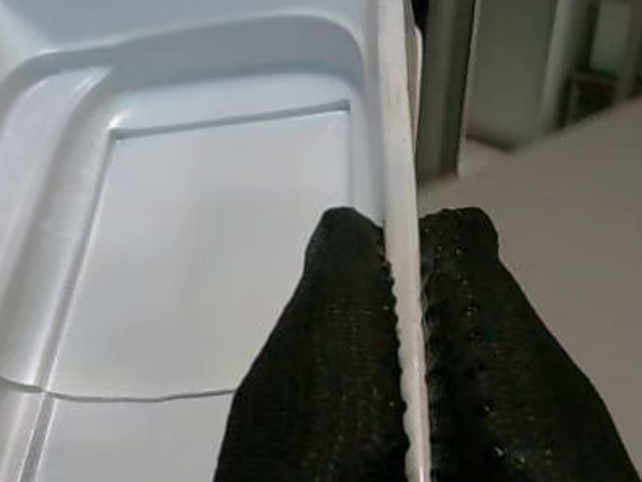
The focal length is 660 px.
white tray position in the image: column 153, row 223
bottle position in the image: Not visible.
